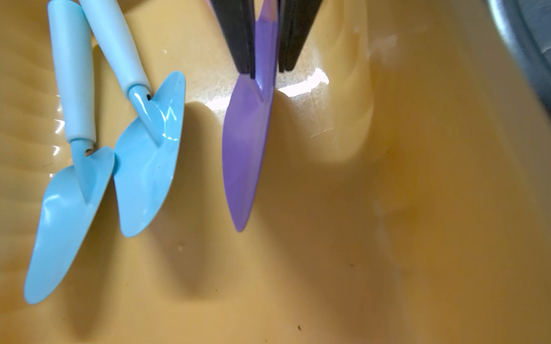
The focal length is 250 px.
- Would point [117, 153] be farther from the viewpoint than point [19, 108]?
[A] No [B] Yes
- A
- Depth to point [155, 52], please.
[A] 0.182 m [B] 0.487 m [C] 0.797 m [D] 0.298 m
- A
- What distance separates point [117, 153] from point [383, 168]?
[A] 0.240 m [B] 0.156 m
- B
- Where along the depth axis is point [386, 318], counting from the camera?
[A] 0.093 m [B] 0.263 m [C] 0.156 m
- A
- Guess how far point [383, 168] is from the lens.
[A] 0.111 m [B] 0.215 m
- A
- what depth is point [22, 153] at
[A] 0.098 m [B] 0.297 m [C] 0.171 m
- C
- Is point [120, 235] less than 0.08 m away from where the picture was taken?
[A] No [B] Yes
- A
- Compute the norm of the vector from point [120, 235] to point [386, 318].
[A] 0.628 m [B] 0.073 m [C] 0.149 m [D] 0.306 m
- C
